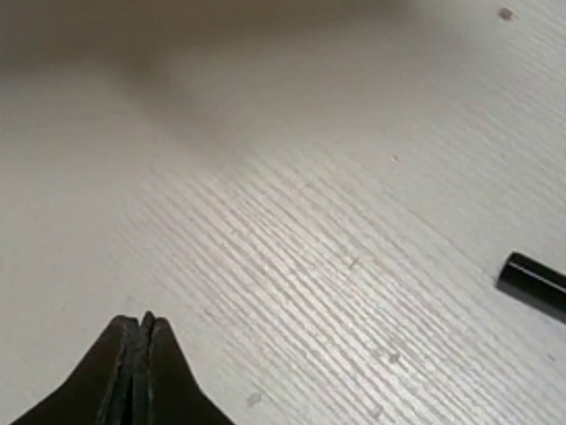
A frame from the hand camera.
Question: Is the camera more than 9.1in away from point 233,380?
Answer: yes

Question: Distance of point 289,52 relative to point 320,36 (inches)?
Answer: approx. 0.6in

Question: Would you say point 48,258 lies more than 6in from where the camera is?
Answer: yes

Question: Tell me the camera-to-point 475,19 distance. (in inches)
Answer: approx. 14.5in

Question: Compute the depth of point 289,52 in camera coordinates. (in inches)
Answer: approx. 14.5in

